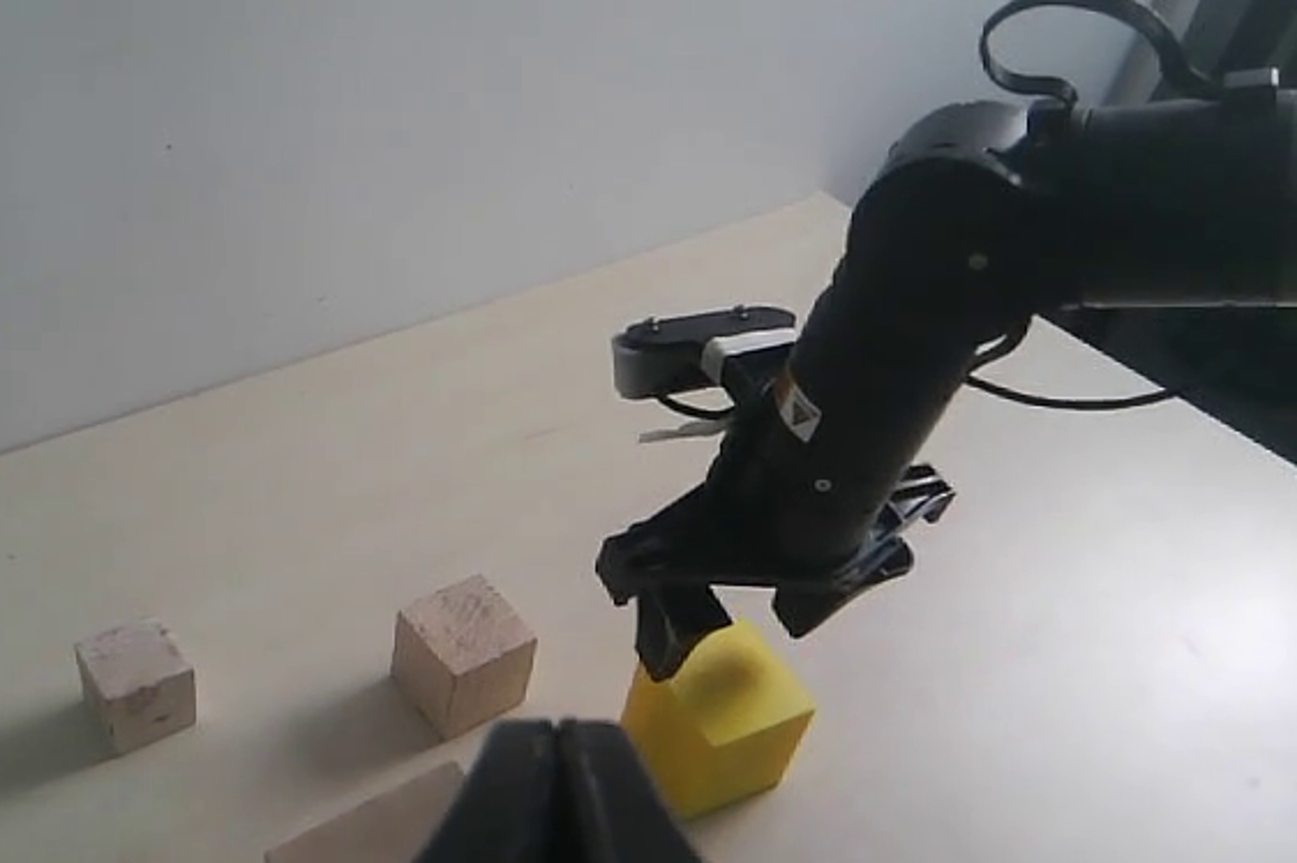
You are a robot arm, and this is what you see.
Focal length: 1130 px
The camera is separated from the yellow cube at (714, 732) by 0.506 m.
The camera is separated from the tiny wood cube at (462, 647) by 0.533 m.
The distance of the yellow cube at (714, 732) from the tiny wood cube at (462, 647) is about 0.122 m.
The tiny wood cube at (462, 647) is approximately 0.070 m in width.
